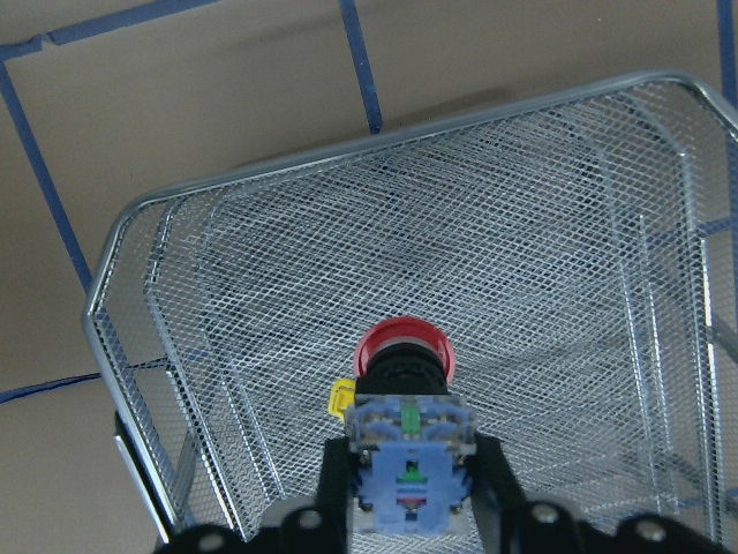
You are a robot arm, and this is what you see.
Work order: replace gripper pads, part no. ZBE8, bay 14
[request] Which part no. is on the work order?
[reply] ZBE8
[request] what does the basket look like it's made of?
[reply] Metal wire mesh
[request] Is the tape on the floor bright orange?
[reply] No, the tape on the floor is blue.
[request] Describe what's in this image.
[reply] A gripper reaches over a mesh basket with a round red item and a small yellow item in view, and there are strips of tape on the brown surface below.
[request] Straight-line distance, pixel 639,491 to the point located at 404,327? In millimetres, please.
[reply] ~320 mm
